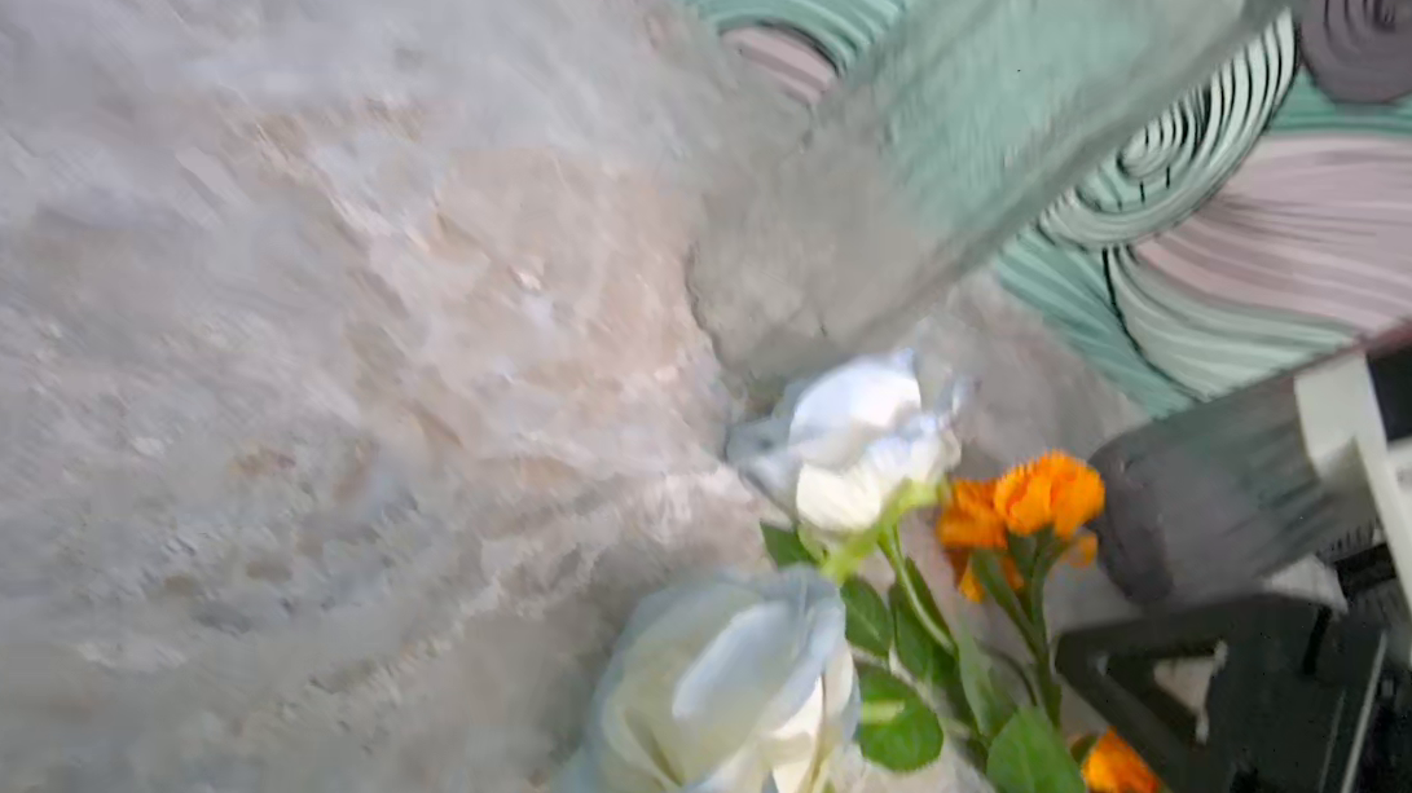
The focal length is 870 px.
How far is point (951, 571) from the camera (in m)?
0.373
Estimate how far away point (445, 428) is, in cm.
24.1
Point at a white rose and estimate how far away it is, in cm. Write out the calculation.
Position in the image: (722, 716)
Opposite edges: (601, 683), (824, 788)
Span in pixels = √((824 − 601)² + (788 − 683)²) = 246 px
Physical span ≈ 6.1 cm
Depth = focal length × physical span / span in pixels = 870 × 6.1 / 246 = 21.6 cm
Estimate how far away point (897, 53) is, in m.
0.268
